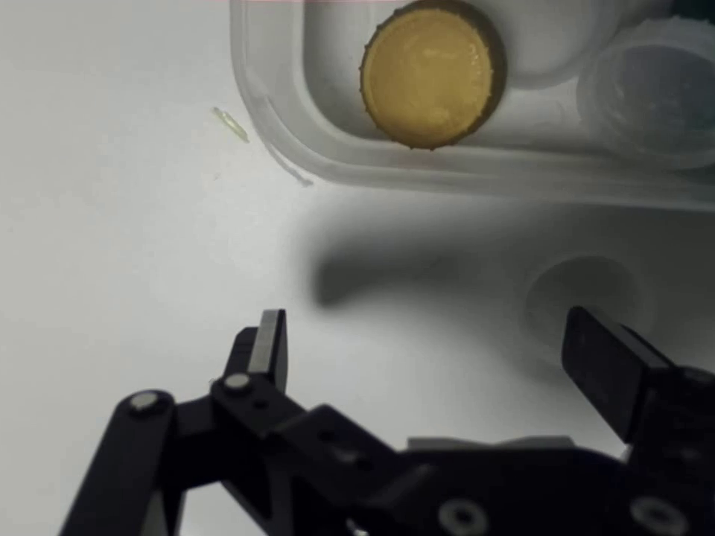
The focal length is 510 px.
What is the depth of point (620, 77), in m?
0.134
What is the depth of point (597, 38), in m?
0.139
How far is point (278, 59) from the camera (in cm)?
14.9
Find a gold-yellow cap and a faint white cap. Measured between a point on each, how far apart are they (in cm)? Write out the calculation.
Gold-yellow cap: pixel (427, 77), depth: about 13.7 cm
Faint white cap: pixel (584, 286), depth: about 16.6 cm
Offset in the image plane: about 8.0 cm
Depth offset = 16.6 - 13.7 = 2.9 cm
Total distance = sqrt(offset in the image plane^2 + depth offset^2) = sqrt(8.0^2 + 2.9^2) = 8.5 cm
